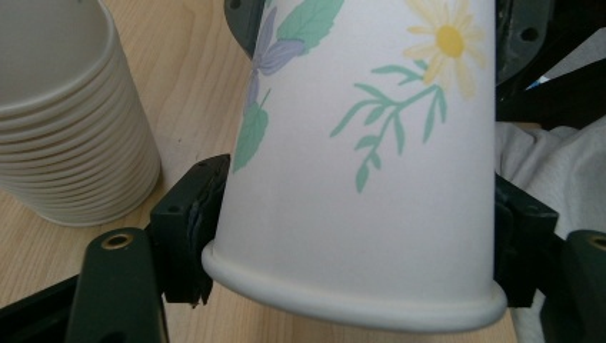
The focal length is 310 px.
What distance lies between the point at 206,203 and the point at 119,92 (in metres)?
0.080

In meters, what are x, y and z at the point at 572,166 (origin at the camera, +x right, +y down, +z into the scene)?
(0.205, -0.004, 0.234)

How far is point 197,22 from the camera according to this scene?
26.8cm

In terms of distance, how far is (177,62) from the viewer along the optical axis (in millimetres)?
241

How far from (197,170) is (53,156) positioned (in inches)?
2.74

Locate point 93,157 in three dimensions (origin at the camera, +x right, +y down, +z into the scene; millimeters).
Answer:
(-88, -6, 130)

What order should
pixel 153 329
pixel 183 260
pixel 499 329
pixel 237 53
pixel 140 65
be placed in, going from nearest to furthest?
1. pixel 153 329
2. pixel 183 260
3. pixel 499 329
4. pixel 140 65
5. pixel 237 53

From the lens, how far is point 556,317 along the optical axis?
6.8 centimetres

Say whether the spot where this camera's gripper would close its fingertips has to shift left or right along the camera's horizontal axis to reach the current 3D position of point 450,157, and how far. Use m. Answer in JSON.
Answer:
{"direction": "right", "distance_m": 0.018}

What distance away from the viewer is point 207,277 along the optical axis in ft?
0.259

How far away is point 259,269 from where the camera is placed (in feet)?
0.198

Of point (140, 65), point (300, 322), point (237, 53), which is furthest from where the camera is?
point (237, 53)

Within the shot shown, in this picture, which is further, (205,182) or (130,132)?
(130,132)

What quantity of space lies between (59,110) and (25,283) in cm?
10.5

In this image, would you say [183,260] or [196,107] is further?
[196,107]

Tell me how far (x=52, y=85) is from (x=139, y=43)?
169mm

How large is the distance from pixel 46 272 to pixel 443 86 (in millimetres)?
196

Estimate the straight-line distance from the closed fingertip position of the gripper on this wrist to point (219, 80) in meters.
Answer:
0.166

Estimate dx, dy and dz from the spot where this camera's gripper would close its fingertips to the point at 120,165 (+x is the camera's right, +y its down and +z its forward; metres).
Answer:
(-0.098, -0.011, 0.036)

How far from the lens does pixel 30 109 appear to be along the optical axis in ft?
0.318

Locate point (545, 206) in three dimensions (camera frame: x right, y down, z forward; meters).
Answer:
(0.059, 0.008, 0.075)

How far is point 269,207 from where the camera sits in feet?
0.201

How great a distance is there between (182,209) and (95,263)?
0.77 inches

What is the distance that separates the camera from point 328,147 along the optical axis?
0.058 m

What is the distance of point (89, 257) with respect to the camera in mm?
62

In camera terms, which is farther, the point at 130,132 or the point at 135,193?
the point at 135,193

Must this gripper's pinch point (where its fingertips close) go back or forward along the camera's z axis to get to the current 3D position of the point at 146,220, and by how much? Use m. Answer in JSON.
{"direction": "forward", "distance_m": 0.064}
